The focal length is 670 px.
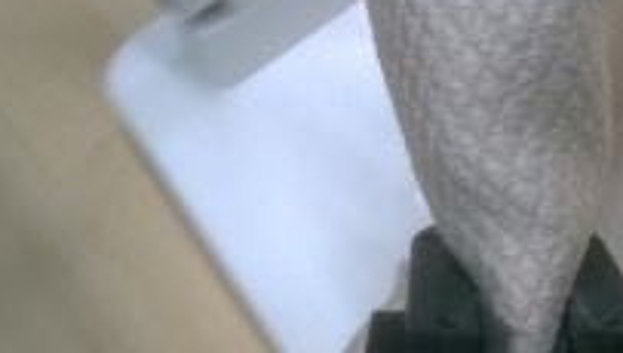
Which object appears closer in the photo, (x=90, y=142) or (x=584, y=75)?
(x=584, y=75)

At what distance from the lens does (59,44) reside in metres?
0.234

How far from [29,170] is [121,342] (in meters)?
0.068

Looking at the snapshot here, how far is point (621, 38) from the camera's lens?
8.4 centimetres

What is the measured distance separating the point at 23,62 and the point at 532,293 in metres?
0.201

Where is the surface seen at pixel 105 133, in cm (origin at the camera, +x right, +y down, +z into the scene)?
(-5.6, -1.1, 20.3)

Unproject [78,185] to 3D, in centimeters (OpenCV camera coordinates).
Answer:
(-6.1, 0.3, 19.5)

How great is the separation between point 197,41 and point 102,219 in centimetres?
5.5

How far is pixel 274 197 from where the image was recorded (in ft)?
0.492

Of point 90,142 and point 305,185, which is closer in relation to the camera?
point 305,185

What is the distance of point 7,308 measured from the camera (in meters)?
0.180

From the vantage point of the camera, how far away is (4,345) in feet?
0.569

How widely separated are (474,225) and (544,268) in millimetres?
10

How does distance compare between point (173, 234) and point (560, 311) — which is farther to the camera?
point (173, 234)

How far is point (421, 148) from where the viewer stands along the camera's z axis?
0.087 meters

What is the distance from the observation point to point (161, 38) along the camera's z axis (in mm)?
188

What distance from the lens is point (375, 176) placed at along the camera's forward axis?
0.144 m

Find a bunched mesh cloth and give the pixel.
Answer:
(550, 139)
